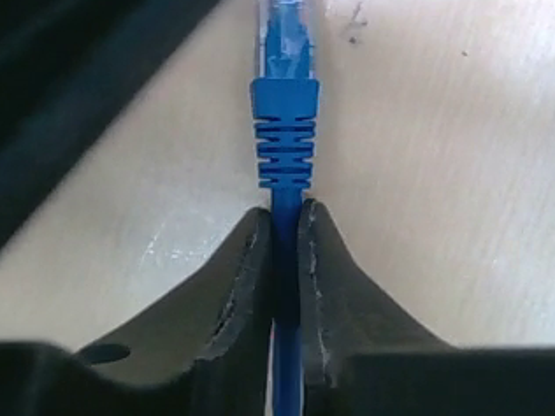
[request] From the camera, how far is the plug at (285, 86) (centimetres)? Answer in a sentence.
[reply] The distance between the lens and the plug at (285, 86) is 13.6 centimetres.
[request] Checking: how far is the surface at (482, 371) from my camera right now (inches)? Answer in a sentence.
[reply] The distance between the lens and the surface at (482, 371) is 1.3 inches.
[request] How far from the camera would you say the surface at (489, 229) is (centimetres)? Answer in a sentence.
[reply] The camera sees the surface at (489, 229) at a depth of 14.4 centimetres.
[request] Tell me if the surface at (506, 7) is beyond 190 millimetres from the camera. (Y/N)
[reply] N
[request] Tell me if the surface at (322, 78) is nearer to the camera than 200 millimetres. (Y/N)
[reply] Y
